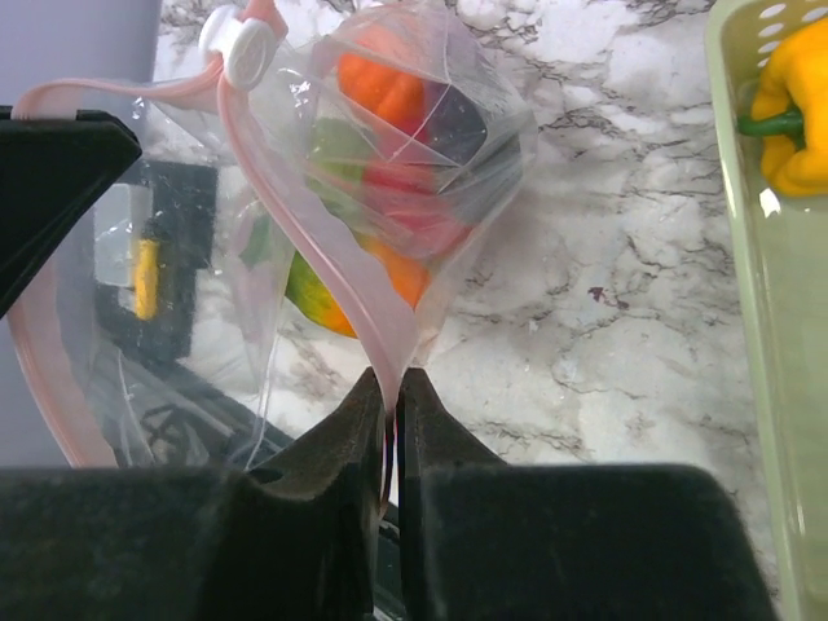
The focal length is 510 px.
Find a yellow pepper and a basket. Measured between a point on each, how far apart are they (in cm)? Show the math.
Yellow pepper: at (789, 113), depth ≈ 21.3 cm
Basket: at (780, 233), depth ≈ 25.5 cm
Offset in the image plane ≈ 5.2 cm
Depth offset = 25.5 - 21.3 = 4.2 cm
Straight-line distance = sqrt(offset in the image plane^2 + depth offset^2) = sqrt(5.2^2 + 4.2^2) = 6.7 cm
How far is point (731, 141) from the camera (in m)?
0.196
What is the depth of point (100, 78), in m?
0.556
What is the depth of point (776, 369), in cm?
25.9
